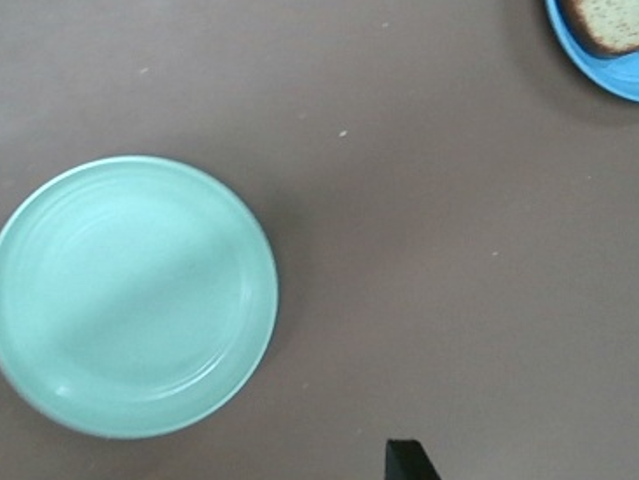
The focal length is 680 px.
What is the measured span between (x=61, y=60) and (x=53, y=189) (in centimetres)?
8.8

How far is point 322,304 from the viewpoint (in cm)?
51.7

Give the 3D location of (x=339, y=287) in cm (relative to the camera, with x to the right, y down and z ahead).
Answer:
(1.4, 3.5, 51.8)

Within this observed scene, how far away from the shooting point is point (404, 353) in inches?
21.35

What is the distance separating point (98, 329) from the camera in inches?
18.41

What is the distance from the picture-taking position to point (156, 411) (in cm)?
48.3

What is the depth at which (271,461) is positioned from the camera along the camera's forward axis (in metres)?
0.532

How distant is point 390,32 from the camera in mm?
489

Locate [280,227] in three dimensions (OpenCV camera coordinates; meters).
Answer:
(-0.030, -0.009, 0.496)

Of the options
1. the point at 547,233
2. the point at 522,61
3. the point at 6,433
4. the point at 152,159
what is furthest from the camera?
the point at 547,233

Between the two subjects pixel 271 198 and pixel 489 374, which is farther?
pixel 489 374

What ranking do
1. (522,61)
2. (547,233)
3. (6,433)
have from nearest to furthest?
(6,433), (522,61), (547,233)

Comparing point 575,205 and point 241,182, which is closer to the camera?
point 241,182

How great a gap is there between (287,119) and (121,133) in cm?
11.8

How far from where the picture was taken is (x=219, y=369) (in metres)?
0.490

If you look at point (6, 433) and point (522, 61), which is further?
point (522, 61)

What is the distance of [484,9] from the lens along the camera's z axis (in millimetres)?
505

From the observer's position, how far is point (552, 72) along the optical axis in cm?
52.9

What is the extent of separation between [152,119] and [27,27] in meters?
0.103

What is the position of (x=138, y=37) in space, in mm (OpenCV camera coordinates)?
(-123, -138, 442)

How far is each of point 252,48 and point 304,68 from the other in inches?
1.59

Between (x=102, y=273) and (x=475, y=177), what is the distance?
0.938ft

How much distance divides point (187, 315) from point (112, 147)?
13.1cm
